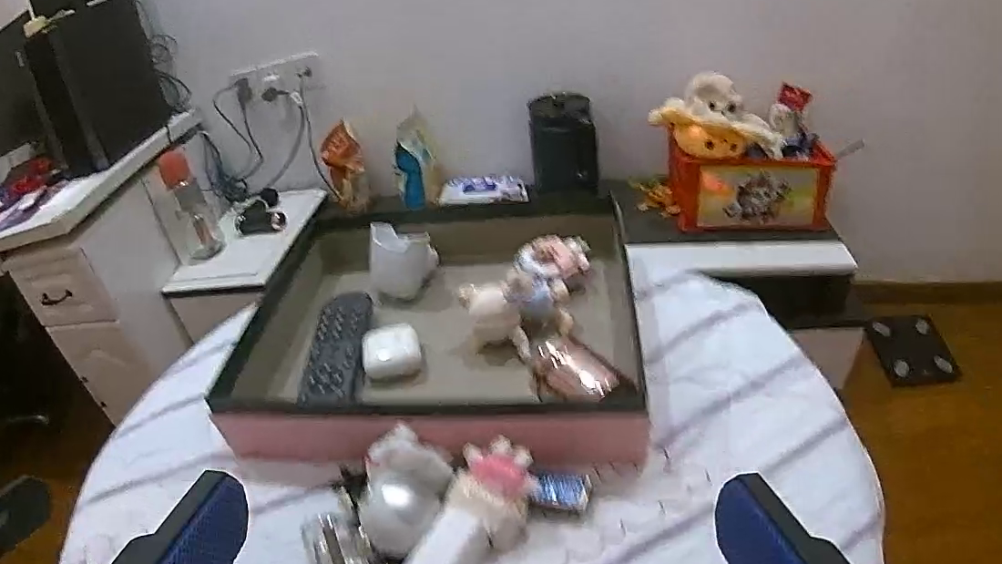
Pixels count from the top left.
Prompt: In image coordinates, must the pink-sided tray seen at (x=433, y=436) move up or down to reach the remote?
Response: up

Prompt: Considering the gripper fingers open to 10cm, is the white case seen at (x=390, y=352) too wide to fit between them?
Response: no

